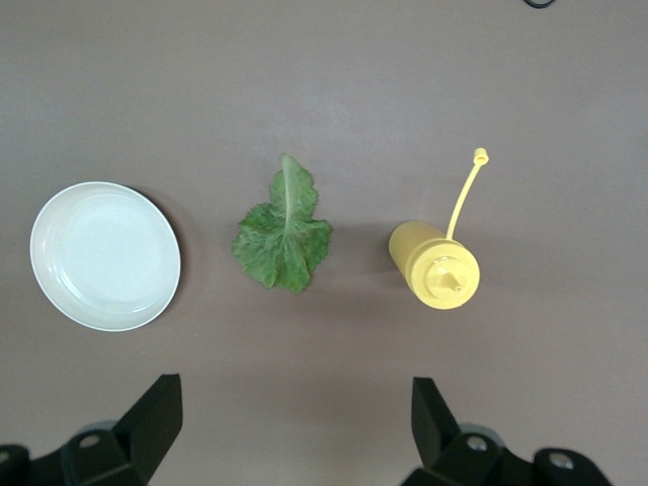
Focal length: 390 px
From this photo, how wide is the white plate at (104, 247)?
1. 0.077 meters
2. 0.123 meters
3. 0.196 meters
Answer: 3.
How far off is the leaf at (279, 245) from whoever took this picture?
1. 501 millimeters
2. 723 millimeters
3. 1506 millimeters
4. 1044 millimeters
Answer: 1.
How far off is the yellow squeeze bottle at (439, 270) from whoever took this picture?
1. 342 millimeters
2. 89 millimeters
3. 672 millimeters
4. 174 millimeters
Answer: 1.
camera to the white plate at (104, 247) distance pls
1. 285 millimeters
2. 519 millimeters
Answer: 2.
